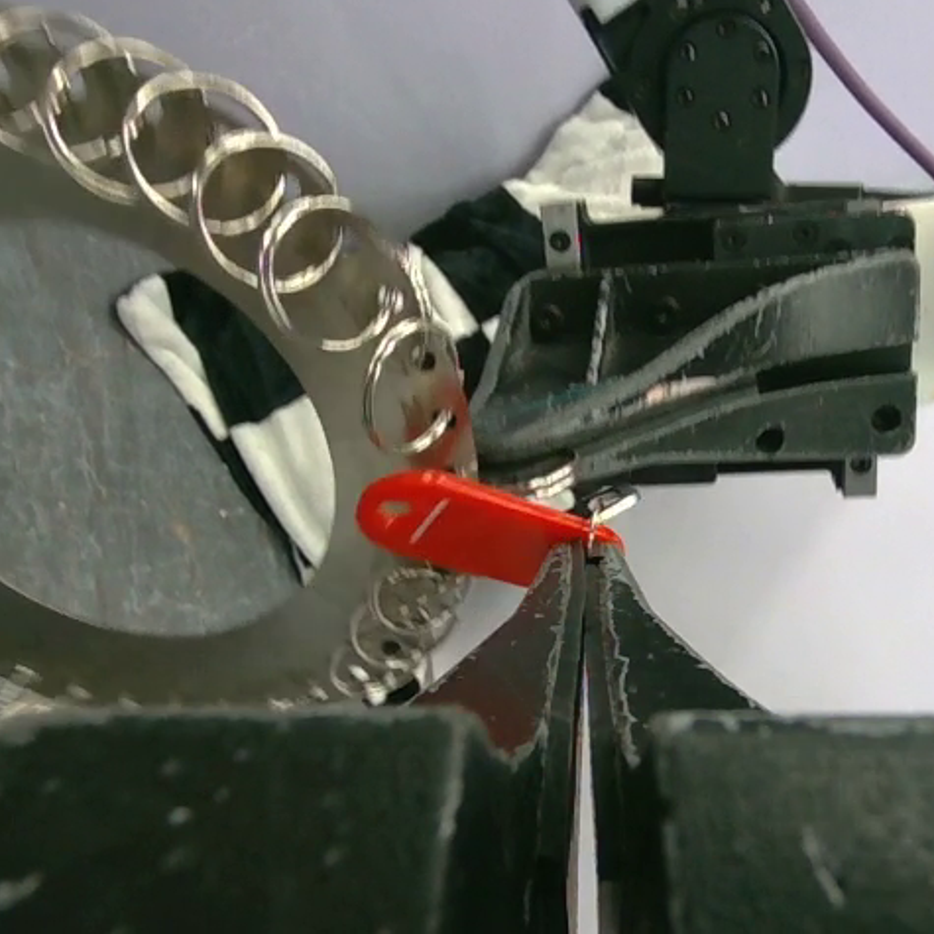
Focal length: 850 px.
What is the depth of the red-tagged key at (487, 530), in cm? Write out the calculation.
Actual size ~ 1.5 cm
Edge pixels: (473, 575), (500, 490)
Size in pixels = sqrt((500 - 473)**2 + (575 - 490)**2) = 89 px
Depth = focal length * actual size / size in pixels = 850 * 1.5 / 89 = 14.3 cm
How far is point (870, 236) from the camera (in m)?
0.21
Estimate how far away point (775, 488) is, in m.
0.94
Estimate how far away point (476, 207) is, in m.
0.81
